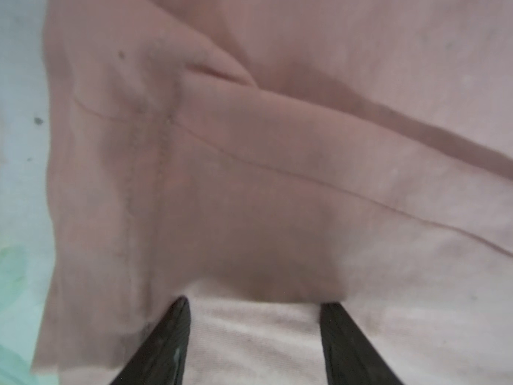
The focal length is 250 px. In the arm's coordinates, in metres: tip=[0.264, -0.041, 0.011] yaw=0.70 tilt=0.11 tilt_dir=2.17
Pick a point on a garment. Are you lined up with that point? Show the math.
Garment: pixel (328, 128)
Where the gripper would land: (254, 314)
Offset right in the image: about 0.021 m
Offset up in the image: about 0.066 m
Image right, in the arm's axes = (cos(yaw), sin(yaw)) = (cos(0.70), sin(0.70)) = (0.765, 0.644)
Image up, in the arm's axes = (-sin(yaw), cos(yaw)) = (-0.644, 0.765)
Move = offset right * image right + offset up * image up = 0.021 * (0.765, 0.644) + 0.066 * (-0.644, 0.765) = (-0.026, 0.064) m
Goal = tip + move = (0.264, -0.041) + (-0.026, 0.064) = (0.238, 0.023) m
Distance to move = sqrt((-0.026)^2 + 0.064^2) = 0.069 m
Lined up (within 0.02 m)? 0.069 >= 0.02, so no
